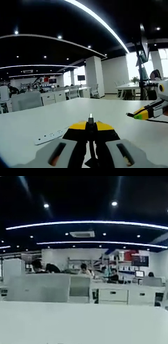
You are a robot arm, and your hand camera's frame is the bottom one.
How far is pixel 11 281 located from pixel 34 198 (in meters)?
3.355

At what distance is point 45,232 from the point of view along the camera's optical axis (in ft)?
18.682

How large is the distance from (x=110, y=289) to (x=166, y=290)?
78.4cm

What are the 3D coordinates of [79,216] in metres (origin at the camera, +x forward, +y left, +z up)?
(5.120, 0.082, 1.333)

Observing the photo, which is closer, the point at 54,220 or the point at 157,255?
the point at 54,220

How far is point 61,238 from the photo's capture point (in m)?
5.597

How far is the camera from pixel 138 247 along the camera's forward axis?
6.144 metres

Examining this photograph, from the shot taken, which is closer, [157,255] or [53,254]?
[53,254]

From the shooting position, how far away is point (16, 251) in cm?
531.6

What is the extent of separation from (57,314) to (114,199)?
158.82 inches

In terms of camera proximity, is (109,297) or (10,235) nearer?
(109,297)

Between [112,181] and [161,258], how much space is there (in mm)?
3963

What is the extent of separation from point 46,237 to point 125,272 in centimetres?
289.3

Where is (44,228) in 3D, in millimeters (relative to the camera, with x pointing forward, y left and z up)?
(5621, 1265, 1091)

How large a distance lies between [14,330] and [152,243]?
20.783 ft

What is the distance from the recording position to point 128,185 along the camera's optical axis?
348.0 cm

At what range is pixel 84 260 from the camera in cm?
555.2

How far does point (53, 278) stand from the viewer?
1.028 metres

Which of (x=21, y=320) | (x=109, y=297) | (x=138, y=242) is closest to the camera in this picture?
(x=21, y=320)

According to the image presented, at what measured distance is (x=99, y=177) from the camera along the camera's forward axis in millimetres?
3256

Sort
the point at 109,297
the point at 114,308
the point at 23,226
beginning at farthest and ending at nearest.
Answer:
the point at 23,226 → the point at 109,297 → the point at 114,308

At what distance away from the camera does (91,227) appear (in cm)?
556.3

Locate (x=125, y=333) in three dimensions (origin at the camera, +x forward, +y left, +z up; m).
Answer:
(0.444, -0.126, -0.195)
